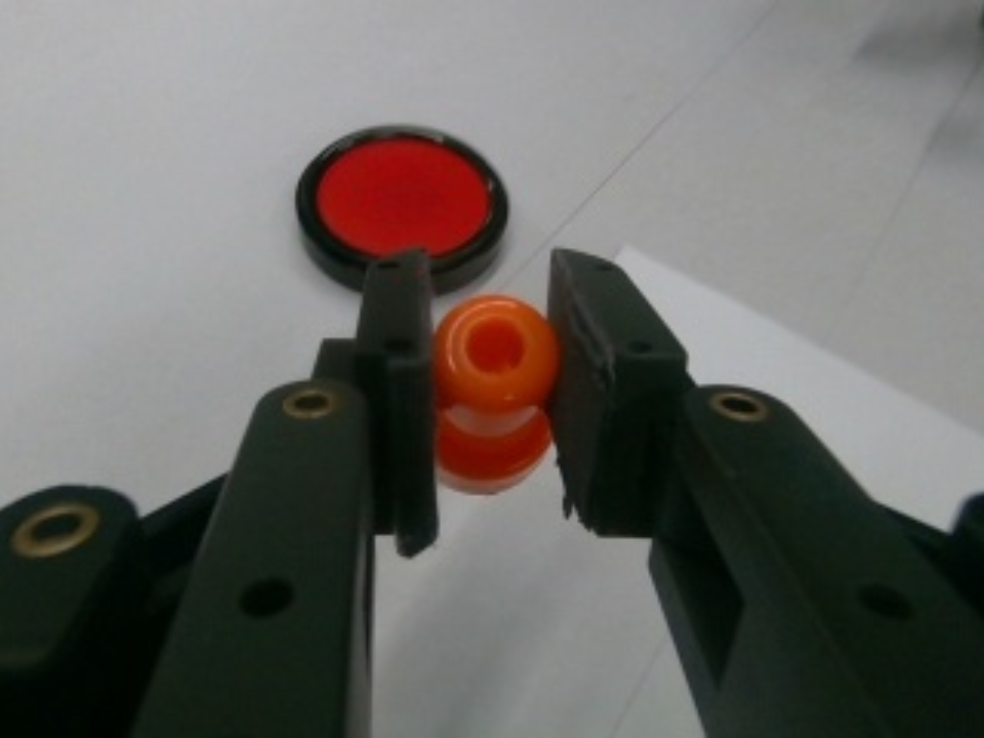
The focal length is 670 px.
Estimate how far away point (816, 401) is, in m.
0.197
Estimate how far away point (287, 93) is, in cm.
25.6
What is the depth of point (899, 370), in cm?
20.6
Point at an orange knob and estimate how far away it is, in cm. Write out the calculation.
Pixel: (493, 339)
Opposite edges: (496, 296), (496, 490)
Size in the image = 490 − 296 = 194 px
Physical size ≈ 3.1 cm
Distance from the camera = focal length × physical size ÷ size in the image = 670 × 3.1 ÷ 194 = 10.7 cm
